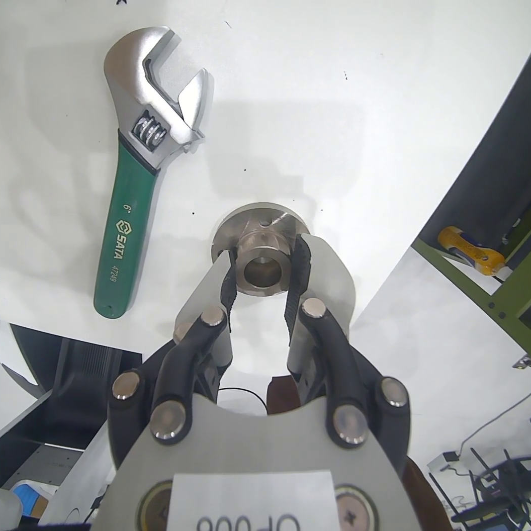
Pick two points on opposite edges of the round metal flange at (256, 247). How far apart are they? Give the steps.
True size: about 4.8 cm
Edge pixels: (240, 291), (273, 203)
Size in pixels = sqrt((273 - 240)^2 + (291 - 203)^2) = 94 px
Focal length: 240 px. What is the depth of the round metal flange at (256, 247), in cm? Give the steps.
Distance from the camera = focal length * true size / size in pixels = 240 * 4.8 / 94 = 12.3 cm
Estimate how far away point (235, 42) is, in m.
0.088
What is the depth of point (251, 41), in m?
0.088
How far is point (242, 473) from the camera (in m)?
0.048
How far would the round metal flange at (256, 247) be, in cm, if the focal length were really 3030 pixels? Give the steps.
Distance from the camera = focal length * true size / size in pixels = 3030 * 4.8 / 94 = 154.7 cm
